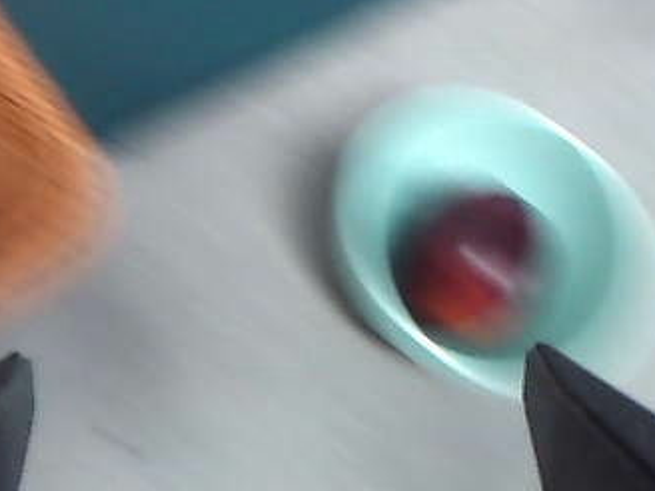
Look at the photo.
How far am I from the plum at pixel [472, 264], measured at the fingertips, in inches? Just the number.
9.1

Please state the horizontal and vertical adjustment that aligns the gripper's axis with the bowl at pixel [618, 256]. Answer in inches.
right 5.3 and down 3.8

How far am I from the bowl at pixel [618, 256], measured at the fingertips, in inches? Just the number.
11.0

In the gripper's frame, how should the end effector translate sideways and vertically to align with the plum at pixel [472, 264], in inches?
right 2.8 and down 3.4

